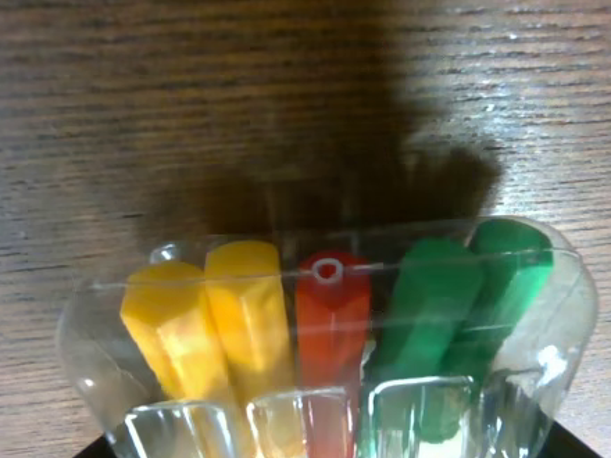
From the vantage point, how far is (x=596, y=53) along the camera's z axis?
5.9 centimetres

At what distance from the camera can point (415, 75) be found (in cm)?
5.9

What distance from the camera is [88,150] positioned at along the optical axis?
0.063m

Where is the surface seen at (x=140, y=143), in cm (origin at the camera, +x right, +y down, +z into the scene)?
(-2.2, -1.2, 6.3)

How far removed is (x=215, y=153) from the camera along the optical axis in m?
0.064

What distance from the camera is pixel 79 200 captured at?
0.221 feet

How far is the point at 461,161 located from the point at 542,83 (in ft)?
0.050

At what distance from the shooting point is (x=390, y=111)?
0.205ft

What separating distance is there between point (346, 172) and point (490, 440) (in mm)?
46

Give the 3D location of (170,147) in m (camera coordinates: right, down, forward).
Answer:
(-0.018, -0.011, 0.063)

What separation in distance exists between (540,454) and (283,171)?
0.182ft

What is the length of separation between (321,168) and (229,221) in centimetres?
1.7

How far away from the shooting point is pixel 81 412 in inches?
4.06

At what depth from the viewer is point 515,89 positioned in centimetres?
6.2

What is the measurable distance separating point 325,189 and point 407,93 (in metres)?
0.019

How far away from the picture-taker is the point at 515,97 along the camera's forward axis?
0.205ft

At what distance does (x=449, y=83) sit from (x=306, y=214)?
29mm

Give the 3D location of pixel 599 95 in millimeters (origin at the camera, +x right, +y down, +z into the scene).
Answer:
(43, -20, 63)
